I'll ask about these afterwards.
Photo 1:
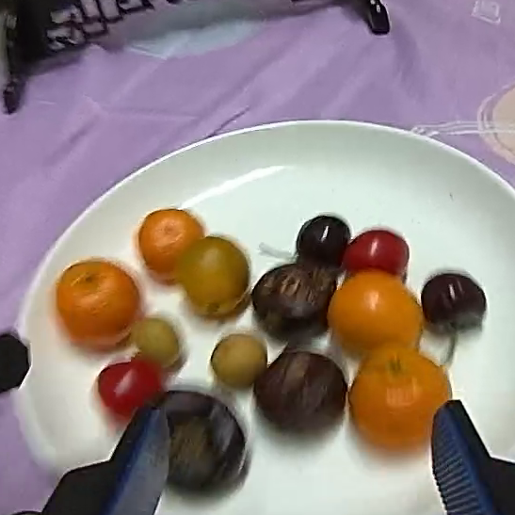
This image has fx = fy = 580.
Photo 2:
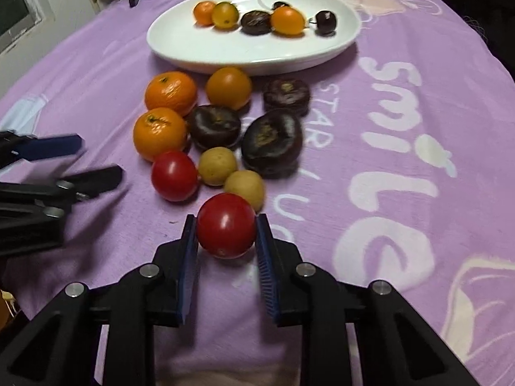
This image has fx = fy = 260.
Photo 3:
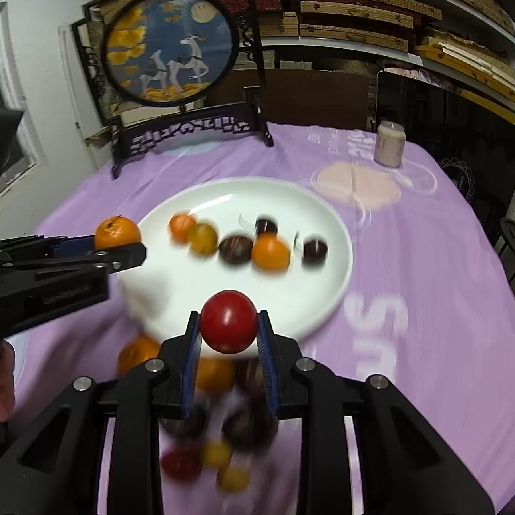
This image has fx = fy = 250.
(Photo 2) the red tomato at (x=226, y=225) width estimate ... 0.026 metres.
